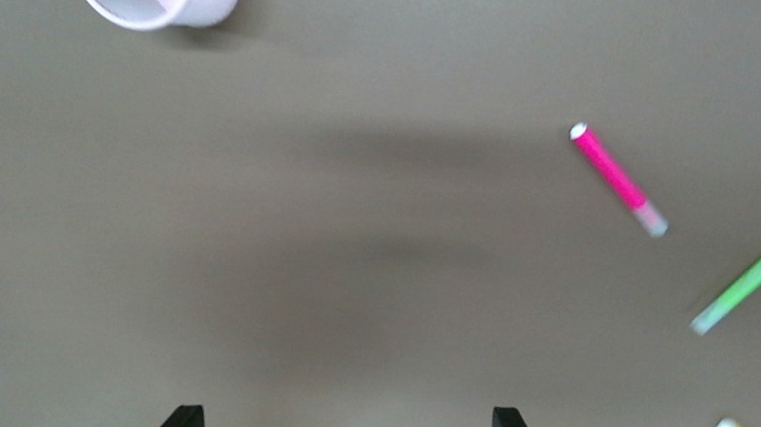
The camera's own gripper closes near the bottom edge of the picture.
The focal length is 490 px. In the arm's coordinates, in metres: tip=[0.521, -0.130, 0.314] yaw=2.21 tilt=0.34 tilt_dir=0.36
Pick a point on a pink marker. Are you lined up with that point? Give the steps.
Pink marker: at (582, 135)
Where the gripper would land: (401, 164)
Gap right in the picture ≈ 0.159 m
Gap up in the picture ≈ 0.030 m
Picture right, in the arm's axes = (cos(yaw), sin(yaw)) = (cos(2.21), sin(2.21)) = (-0.597, 0.803)
Picture up, in the arm's axes = (-sin(yaw), cos(yaw)) = (-0.803, -0.597)
Move = gap right × picture right + gap up × picture up = 0.159 × (-0.597, 0.803) + 0.030 × (-0.803, -0.597) = (-0.119, 0.110) m
Target = tip + move = (0.521, -0.130) + (-0.119, 0.110) = (0.402, -0.020) m
Distance to move = √((-0.119)² + 0.110²) = 0.162 m
Lined up (within 0.02 m)? 0.162 ≥ 0.02, so no
